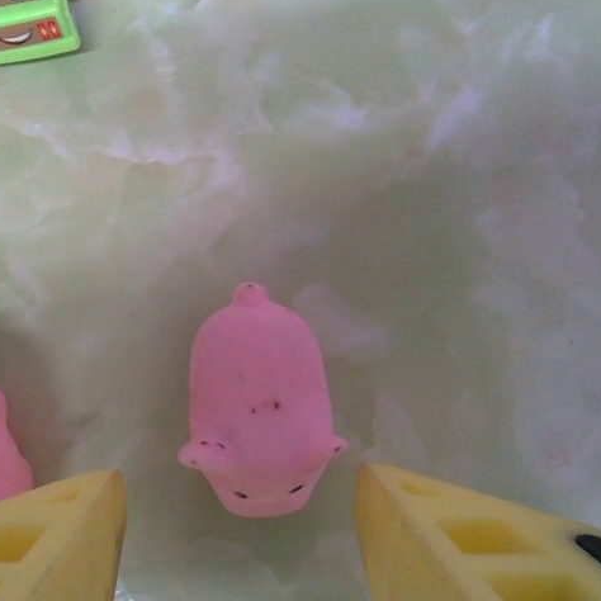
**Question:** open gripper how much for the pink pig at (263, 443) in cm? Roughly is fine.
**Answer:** 4

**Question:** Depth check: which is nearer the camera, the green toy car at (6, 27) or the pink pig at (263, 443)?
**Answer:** pink pig

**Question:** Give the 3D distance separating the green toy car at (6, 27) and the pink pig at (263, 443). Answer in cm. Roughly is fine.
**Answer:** 12

